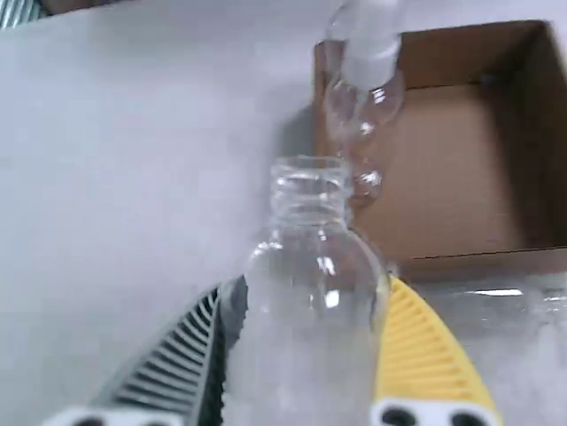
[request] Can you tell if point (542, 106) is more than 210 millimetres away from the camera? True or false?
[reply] True.
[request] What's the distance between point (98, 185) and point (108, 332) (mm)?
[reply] 113 millimetres.
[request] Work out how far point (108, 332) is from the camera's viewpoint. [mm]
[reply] 258 millimetres.
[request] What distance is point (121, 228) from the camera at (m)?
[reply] 0.289 metres.
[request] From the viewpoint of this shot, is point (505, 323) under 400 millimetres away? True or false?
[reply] True.
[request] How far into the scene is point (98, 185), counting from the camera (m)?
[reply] 0.307 metres.
